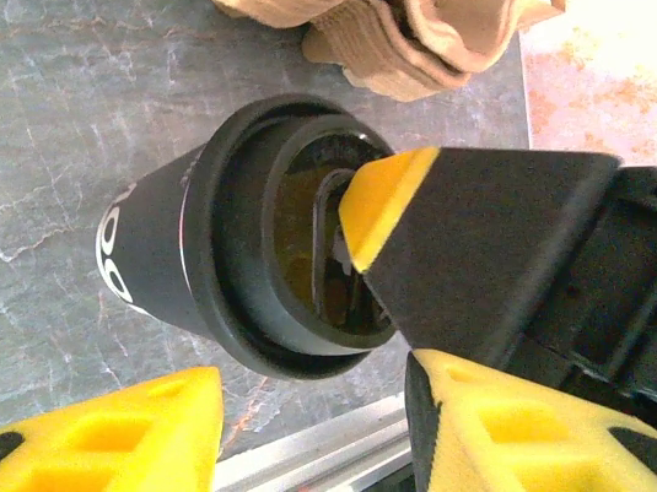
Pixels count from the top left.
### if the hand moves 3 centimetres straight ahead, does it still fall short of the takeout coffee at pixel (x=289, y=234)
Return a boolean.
True

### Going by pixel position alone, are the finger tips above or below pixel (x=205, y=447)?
Above

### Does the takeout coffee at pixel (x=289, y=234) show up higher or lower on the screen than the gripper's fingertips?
Higher

